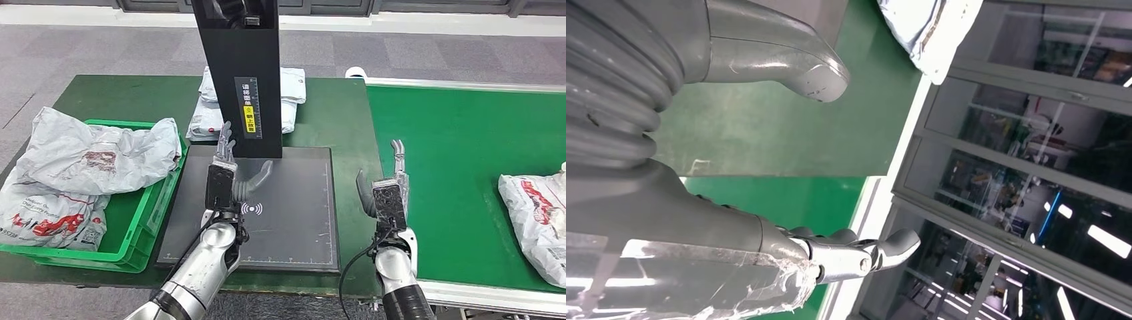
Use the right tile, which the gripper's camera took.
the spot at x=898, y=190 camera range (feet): 6.6
